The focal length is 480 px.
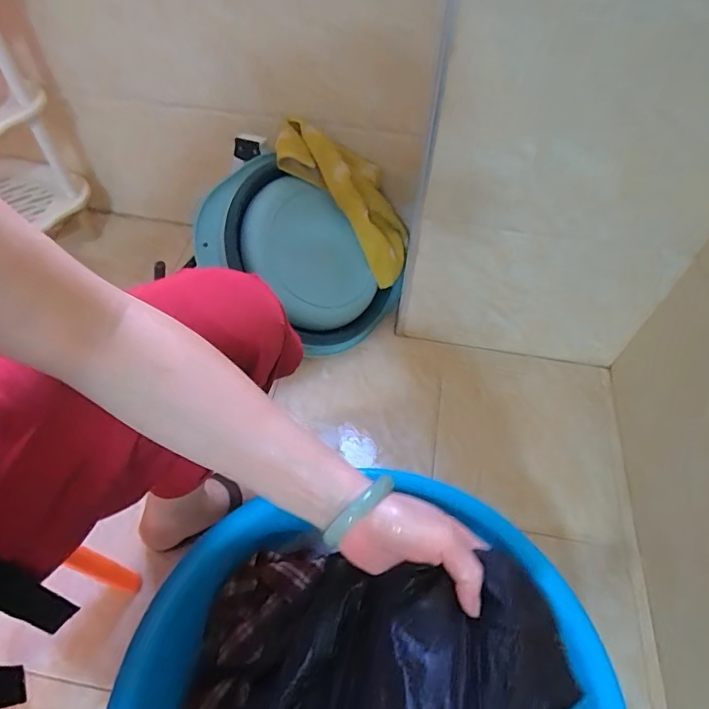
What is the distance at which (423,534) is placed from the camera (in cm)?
33.3

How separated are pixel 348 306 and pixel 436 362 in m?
0.193

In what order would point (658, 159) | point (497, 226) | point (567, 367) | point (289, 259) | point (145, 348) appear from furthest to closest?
point (567, 367) > point (289, 259) > point (497, 226) > point (658, 159) > point (145, 348)

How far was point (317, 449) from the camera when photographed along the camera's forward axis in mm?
345

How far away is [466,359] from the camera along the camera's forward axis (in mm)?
906

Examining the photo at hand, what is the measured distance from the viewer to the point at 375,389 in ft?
2.860

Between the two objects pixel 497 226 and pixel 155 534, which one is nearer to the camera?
pixel 155 534

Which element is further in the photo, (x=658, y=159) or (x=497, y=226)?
(x=497, y=226)

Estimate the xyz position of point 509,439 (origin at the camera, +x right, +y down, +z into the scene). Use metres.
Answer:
(0.269, 0.147, 0.830)

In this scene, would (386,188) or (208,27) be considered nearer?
(208,27)

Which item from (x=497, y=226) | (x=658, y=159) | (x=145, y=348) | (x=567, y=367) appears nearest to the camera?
(x=145, y=348)

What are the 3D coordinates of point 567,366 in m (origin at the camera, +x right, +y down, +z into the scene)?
(0.402, 0.023, 0.908)

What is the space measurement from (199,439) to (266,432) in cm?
4.6

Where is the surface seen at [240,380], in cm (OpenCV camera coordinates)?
(-8.3, 1.9, 34.7)

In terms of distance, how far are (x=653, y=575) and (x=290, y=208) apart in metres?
0.789

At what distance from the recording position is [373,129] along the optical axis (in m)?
0.884

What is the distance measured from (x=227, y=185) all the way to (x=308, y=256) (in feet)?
0.567

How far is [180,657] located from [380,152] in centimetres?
85.2

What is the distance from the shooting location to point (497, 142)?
2.078ft

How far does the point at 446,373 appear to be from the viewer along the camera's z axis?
34.39 inches

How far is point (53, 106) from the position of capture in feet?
3.045

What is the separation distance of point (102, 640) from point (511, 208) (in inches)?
32.25

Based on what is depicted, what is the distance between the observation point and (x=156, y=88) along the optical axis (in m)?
0.859
